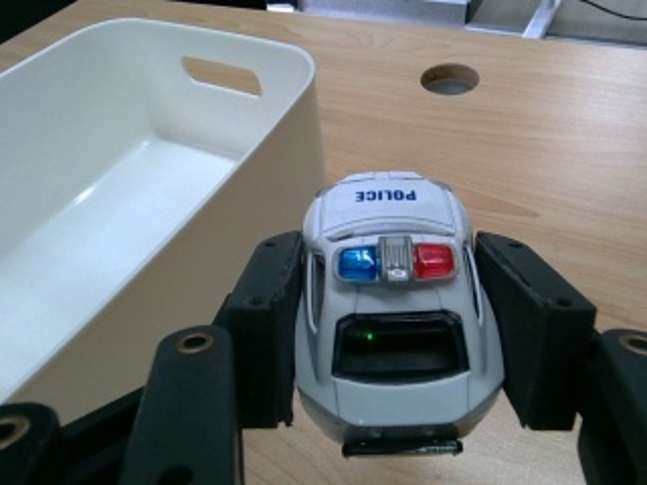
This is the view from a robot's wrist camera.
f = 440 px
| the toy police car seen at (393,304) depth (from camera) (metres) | 0.084 |
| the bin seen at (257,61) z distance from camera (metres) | 0.278 |
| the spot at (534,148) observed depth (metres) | 0.305 |
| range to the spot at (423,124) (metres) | 0.342 |
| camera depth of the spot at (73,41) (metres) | 0.312 |
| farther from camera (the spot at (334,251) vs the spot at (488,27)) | spot at (488,27) |
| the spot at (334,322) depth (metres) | 0.083 |
